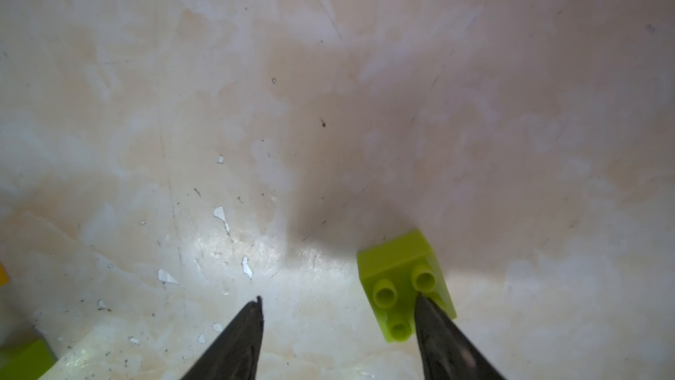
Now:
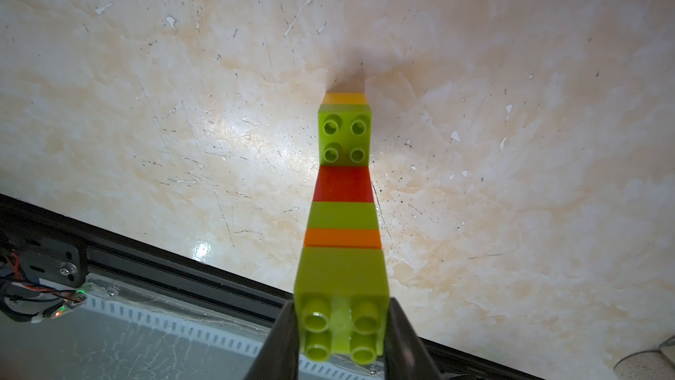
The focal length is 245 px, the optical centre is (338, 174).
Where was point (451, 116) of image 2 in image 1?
[140, 251]
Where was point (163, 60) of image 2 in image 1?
out of view
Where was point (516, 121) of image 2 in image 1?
[246, 228]
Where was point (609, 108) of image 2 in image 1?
[384, 164]
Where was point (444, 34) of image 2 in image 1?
[55, 142]
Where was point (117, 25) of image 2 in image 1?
out of view
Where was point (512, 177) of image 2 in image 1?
[300, 314]
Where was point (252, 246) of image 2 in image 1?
out of view
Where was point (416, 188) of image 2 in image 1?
[158, 369]
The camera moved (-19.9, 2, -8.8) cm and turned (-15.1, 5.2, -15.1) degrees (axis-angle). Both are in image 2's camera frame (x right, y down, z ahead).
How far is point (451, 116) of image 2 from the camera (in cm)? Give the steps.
In image 1: (140, 251)
Lens distortion: small
Corrected for the turn = (140, 251) rotated by (15.1, -5.2, 15.1) degrees = (99, 128)
Shift in x = 99 - 451 = -352 px
Pixels from centre = 99 - 338 = -239 px
Depth = (focal length * move right - pixels from centre * move ahead) / shift = (245 * (-19.9) - (-239) * (-8.8)) / (-352) = (-4875.5 - 2103.2) / (-352) = -6978.7 / (-352) = 19.8 cm
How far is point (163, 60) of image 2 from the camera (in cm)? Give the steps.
In image 1: out of view, so can't triangulate
Depth by eye ~ 18.7 cm
